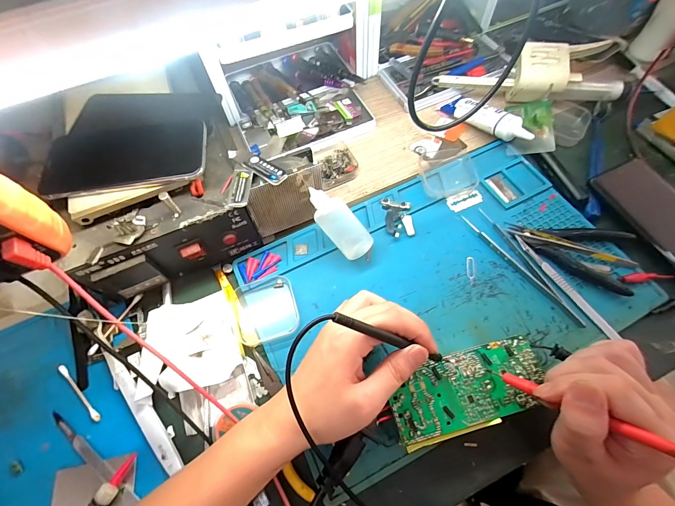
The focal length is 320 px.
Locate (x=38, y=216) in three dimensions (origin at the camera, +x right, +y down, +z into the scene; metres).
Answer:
(-0.181, -0.022, 0.194)

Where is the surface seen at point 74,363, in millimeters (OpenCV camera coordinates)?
(-259, 108, 313)

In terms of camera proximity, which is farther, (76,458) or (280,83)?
(280,83)

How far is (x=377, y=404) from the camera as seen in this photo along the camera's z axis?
0.722 feet

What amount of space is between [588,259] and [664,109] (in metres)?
0.270

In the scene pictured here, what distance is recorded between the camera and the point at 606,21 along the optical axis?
0.464 meters

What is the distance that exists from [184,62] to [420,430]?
17.54 inches

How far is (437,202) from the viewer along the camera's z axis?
1.244 ft

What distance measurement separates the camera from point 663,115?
406mm

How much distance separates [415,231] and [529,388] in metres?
0.185

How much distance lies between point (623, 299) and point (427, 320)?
18.8cm

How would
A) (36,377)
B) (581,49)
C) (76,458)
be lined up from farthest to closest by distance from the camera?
(581,49) → (36,377) → (76,458)

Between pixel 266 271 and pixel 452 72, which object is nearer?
pixel 266 271

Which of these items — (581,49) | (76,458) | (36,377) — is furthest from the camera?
(581,49)

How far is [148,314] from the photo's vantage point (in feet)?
1.066

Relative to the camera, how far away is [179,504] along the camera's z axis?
0.206 meters

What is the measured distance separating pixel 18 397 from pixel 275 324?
0.809ft

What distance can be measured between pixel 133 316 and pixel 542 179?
48.5cm

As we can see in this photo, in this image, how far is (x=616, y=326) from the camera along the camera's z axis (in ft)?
0.984

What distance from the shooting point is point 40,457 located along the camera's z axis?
0.278m

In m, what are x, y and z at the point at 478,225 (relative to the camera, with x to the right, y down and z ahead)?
(0.158, -0.030, 0.358)

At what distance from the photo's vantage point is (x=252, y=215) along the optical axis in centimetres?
32.5
